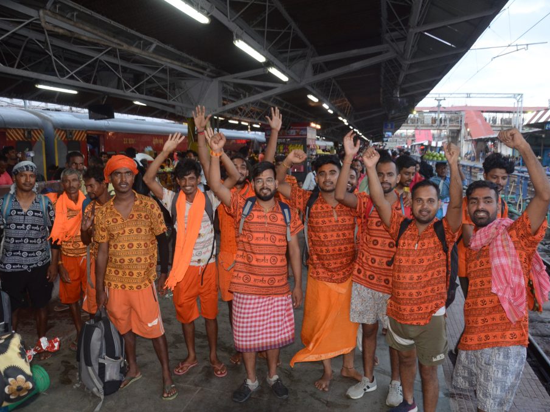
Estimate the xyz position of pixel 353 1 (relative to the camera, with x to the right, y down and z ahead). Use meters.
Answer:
(1.31, -3.41, 6.82)

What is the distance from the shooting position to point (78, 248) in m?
3.87

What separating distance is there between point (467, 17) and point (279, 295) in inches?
236

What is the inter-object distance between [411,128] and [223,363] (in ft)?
244

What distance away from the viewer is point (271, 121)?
4071 millimetres

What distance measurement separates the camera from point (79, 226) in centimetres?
389

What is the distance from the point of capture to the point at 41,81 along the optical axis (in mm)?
9124

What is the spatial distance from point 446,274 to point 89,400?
2869mm

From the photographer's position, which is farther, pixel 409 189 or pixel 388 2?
pixel 388 2

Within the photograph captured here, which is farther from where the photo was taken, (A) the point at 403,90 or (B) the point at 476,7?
(A) the point at 403,90

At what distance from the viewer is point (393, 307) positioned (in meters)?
2.85

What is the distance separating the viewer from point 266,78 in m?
12.8

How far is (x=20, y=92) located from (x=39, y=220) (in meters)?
10.4

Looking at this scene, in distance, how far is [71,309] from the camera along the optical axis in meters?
3.99

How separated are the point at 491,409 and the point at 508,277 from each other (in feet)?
2.75

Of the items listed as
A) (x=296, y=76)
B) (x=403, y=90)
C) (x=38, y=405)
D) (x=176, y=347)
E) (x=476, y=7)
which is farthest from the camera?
(x=403, y=90)

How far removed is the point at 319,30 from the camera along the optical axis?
8.52 m

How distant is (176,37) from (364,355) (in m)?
7.22

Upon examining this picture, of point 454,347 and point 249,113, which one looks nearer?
point 454,347

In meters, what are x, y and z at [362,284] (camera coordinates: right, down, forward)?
(0.69, 0.61, 3.22)

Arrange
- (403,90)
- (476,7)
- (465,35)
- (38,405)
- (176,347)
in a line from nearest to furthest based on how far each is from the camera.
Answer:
(38,405)
(176,347)
(476,7)
(465,35)
(403,90)

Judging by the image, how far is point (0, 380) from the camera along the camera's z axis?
1669 millimetres

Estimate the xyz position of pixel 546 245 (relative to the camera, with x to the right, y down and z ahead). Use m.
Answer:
(6.24, 0.90, 9.58)
